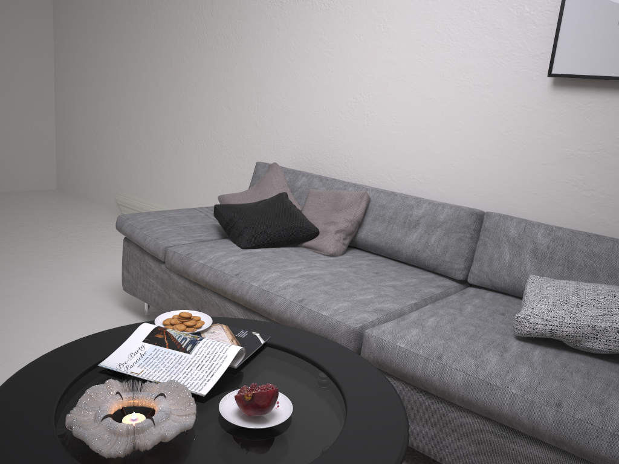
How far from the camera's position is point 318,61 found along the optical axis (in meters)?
3.21

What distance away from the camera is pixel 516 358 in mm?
1602

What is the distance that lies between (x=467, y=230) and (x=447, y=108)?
0.72 metres

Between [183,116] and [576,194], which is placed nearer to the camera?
[576,194]

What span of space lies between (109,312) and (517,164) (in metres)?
2.15

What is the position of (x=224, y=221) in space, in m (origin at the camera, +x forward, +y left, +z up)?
(2.58, 0.51, 0.05)

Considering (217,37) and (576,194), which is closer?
(576,194)

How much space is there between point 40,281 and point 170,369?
84.0 inches

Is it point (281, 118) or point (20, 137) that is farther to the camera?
point (20, 137)

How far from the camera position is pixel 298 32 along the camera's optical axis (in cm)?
328

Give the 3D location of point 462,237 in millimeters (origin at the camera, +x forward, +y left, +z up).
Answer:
(2360, -578, -20)

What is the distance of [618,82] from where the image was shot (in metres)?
2.22

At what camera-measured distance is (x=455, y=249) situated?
7.78 ft

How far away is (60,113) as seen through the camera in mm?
5339

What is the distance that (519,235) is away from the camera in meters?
2.23

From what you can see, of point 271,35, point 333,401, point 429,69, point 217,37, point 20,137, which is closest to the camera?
point 333,401

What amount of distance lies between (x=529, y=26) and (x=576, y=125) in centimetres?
50

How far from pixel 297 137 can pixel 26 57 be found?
11.1 feet

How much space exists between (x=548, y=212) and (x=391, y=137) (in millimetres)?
931

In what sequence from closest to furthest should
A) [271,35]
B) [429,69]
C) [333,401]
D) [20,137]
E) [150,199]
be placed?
[333,401]
[429,69]
[271,35]
[150,199]
[20,137]

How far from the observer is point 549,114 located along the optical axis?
7.91ft

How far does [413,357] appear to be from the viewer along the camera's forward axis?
64.8 inches

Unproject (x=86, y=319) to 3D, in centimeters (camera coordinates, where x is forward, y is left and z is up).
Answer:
(263, 120, -43)
